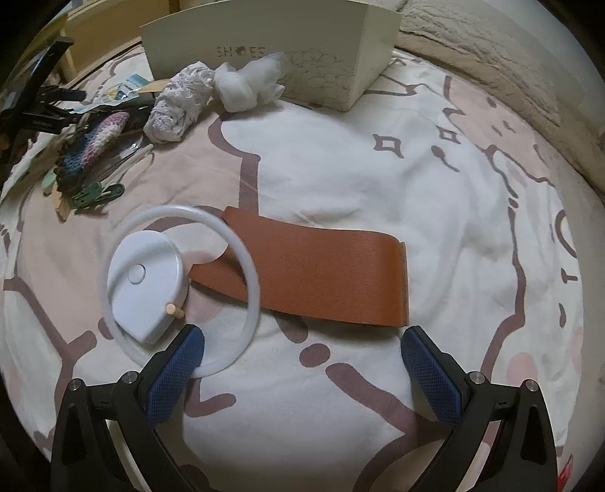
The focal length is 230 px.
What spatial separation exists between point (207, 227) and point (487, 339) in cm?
18.0

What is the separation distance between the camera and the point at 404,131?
0.582ft

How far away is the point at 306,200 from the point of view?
131 millimetres

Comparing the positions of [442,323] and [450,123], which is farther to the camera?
[450,123]

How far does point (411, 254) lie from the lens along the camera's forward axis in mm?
125

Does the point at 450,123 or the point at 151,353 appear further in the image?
the point at 450,123

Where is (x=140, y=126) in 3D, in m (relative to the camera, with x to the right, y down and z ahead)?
(-0.137, -0.113, 0.135)

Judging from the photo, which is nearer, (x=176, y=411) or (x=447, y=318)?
(x=176, y=411)

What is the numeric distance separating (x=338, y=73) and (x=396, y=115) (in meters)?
0.076

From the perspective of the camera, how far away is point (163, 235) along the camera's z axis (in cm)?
10.4

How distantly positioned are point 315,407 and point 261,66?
0.758 feet

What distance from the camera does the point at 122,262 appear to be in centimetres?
9.3

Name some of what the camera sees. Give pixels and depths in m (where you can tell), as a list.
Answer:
- shoe box (272, 49)
- white ring (253, 293)
- white tape measure (149, 286): 0.091 m

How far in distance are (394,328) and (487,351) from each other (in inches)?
2.73

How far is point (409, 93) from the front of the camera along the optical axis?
0.742 ft

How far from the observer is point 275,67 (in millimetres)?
141

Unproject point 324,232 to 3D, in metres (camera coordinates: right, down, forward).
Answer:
(0.010, -0.013, 0.112)

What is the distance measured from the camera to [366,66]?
16.5 cm
